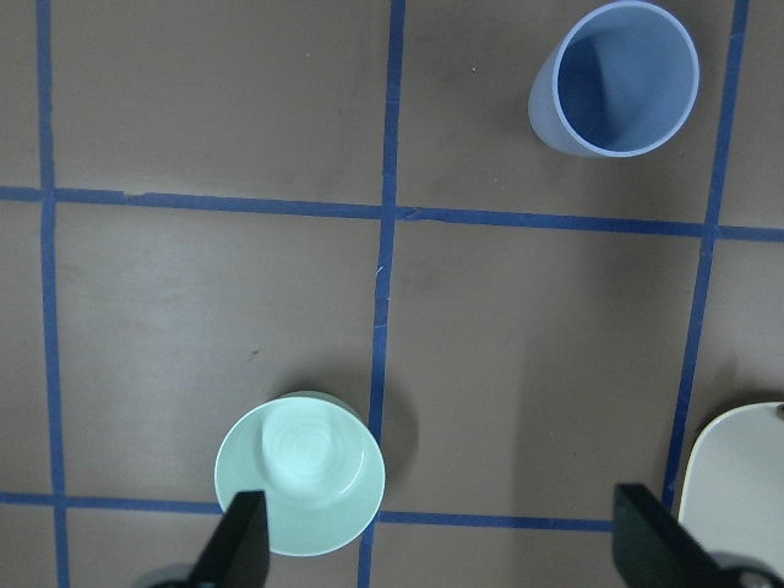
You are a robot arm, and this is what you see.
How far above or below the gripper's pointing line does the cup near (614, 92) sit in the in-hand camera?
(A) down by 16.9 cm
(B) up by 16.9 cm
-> (B)
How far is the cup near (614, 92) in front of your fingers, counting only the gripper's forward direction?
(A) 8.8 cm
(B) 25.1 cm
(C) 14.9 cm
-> (B)
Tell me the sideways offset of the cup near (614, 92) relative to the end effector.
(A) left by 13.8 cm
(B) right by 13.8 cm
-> (B)
